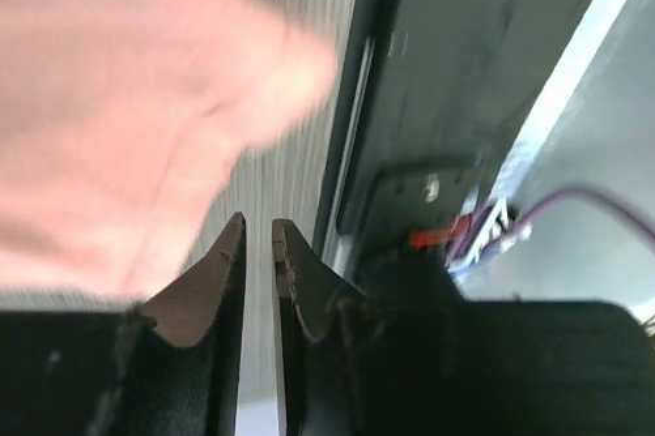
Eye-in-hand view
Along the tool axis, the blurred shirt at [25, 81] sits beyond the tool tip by 7 cm.
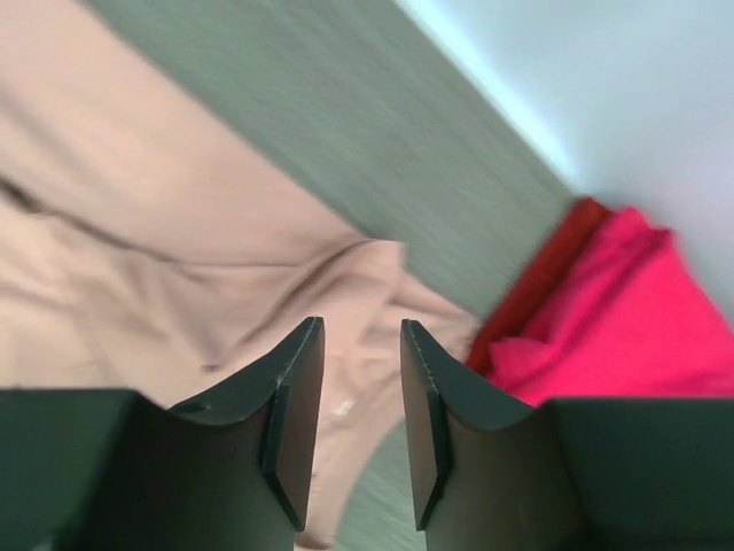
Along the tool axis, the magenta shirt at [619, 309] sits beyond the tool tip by 10 cm.
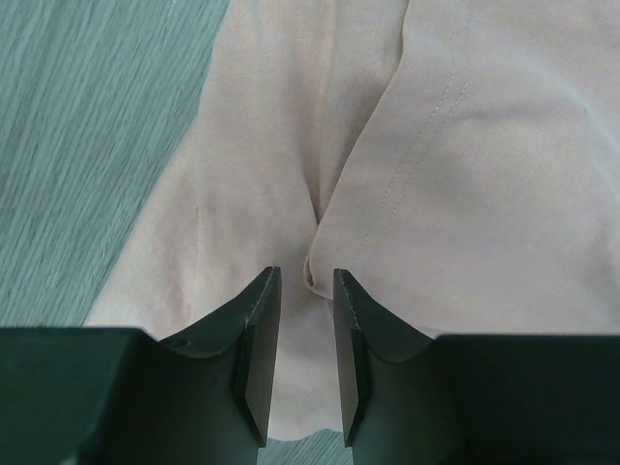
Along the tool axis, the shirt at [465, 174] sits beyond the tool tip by 4 cm.
